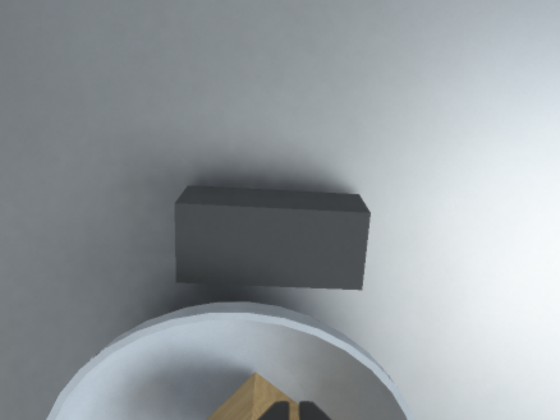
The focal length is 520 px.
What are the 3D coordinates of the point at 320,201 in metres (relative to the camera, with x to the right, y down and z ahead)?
(0.017, -0.004, 0.216)

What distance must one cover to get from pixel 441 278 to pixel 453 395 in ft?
0.221

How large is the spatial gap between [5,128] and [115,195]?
51 millimetres

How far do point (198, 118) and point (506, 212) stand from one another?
0.145 metres

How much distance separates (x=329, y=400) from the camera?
10.02 inches

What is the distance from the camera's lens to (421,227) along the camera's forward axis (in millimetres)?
236

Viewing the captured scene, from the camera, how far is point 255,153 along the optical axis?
0.227 meters

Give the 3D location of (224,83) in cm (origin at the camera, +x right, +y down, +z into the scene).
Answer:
(-2.3, -5.2, 21.9)

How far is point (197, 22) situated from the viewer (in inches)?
8.39

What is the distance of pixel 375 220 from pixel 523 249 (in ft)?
0.239

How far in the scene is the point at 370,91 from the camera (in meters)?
0.220

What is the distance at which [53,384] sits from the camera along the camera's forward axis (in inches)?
10.16

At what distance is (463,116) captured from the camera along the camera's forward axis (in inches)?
8.78

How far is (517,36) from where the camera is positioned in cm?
21.4

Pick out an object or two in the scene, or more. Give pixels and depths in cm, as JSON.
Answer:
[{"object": "block", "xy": [270, 238], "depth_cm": 20.5}, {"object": "bowl", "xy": [183, 382], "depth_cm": 25.3}]
